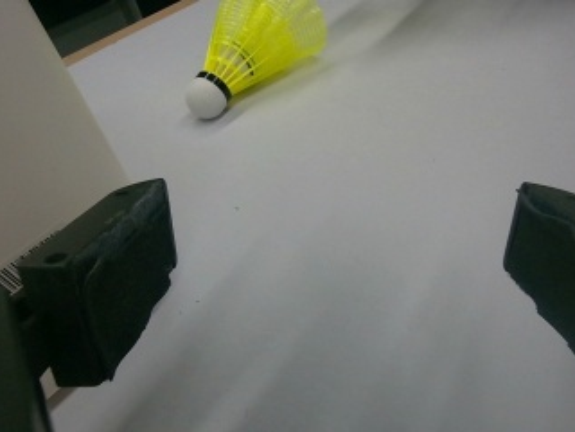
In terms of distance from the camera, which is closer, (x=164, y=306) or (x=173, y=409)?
(x=173, y=409)

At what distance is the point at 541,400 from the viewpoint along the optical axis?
0.378ft

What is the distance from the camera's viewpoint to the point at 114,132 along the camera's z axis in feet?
0.941

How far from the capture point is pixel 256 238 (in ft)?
0.614

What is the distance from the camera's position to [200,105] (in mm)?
259

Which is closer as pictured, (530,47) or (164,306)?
(164,306)

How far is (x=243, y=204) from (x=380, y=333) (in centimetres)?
9.9

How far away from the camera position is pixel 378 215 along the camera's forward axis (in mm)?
182

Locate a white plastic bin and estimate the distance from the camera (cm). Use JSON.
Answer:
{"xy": [2, 162], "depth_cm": 10.9}

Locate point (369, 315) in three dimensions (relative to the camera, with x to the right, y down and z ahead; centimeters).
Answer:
(3.1, 3.8, 14.8)

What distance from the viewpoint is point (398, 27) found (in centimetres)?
32.6

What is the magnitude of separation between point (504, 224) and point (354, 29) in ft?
0.800

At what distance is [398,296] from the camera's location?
0.151 metres

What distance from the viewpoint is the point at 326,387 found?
13.2cm

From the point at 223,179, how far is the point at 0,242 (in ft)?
0.405

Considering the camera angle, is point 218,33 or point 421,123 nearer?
point 421,123

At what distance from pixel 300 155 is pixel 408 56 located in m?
0.133

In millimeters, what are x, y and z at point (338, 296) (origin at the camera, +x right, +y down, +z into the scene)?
(21, 32, 156)
